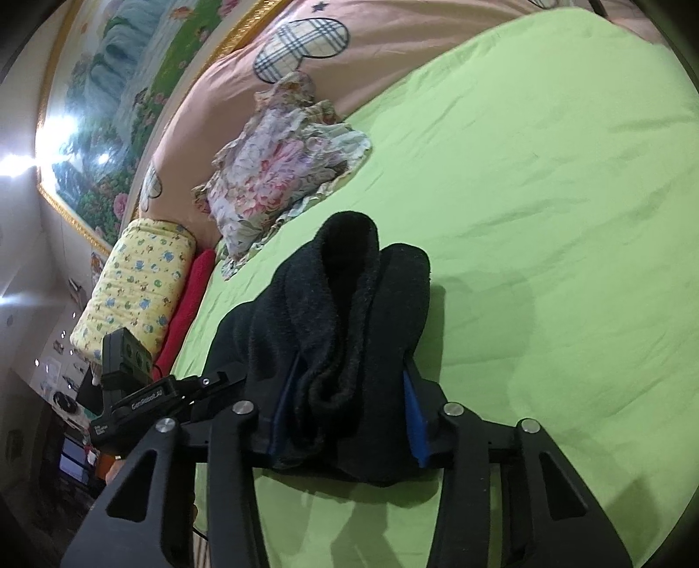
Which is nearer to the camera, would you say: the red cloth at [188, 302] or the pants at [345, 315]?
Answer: The pants, it seems.
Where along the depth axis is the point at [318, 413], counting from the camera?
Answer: That's 3.6 inches.
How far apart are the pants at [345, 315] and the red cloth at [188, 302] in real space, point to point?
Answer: Somewhere around 28.1 inches.
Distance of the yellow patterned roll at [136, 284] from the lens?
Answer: It's roughly 24.3 inches from the lens.
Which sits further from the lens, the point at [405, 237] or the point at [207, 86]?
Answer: That would be the point at [207, 86].
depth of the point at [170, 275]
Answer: It's about 26.8 inches away.
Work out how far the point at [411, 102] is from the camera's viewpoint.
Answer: It's 14.7 inches away.
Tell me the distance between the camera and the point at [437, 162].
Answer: 9.7 inches or so.
